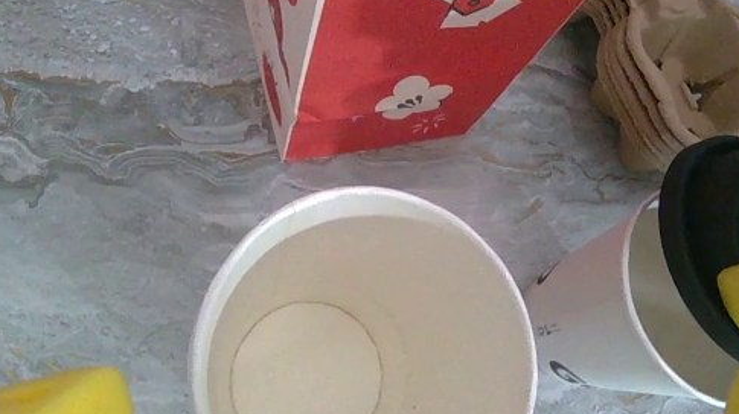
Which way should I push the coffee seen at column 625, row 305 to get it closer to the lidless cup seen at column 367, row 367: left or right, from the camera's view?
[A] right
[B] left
B
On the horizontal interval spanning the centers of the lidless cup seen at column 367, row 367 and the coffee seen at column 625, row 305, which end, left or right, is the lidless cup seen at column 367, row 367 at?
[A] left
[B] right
A
